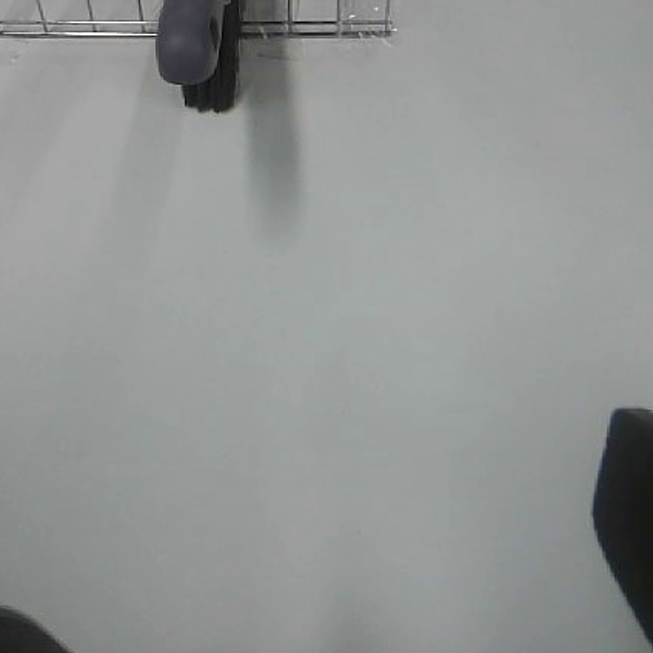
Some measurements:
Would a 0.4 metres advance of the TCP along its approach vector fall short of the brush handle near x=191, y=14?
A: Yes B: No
B
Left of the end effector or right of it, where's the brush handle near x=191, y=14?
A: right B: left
B
